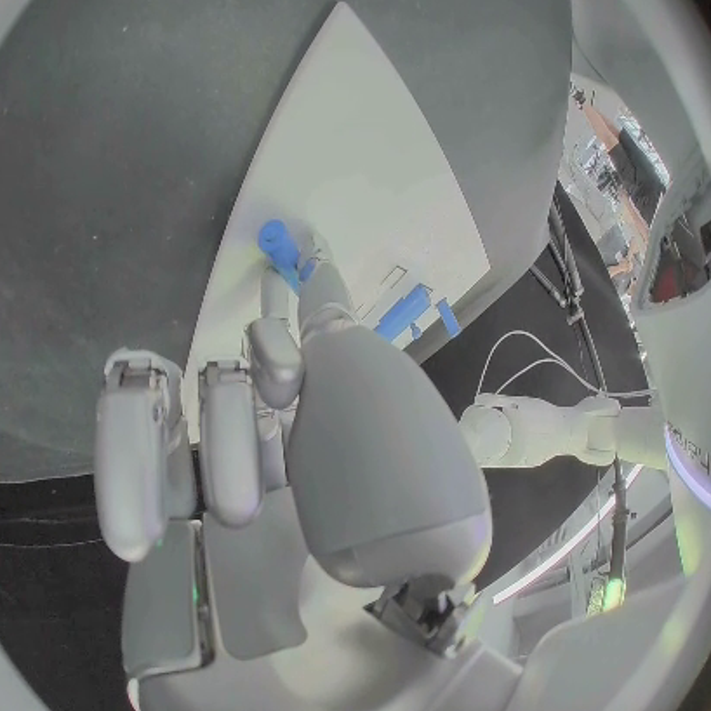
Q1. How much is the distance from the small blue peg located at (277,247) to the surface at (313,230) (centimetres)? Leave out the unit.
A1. 2.6

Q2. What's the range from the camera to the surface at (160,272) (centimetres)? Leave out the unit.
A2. 8.2

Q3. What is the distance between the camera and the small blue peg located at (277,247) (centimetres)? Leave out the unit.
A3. 9.7

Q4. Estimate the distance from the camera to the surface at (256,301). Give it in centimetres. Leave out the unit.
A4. 13.3

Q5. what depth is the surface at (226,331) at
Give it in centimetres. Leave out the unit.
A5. 13.8

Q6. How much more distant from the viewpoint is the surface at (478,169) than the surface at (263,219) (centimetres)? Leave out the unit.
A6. 5.0

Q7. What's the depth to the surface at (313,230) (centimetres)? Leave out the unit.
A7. 11.4

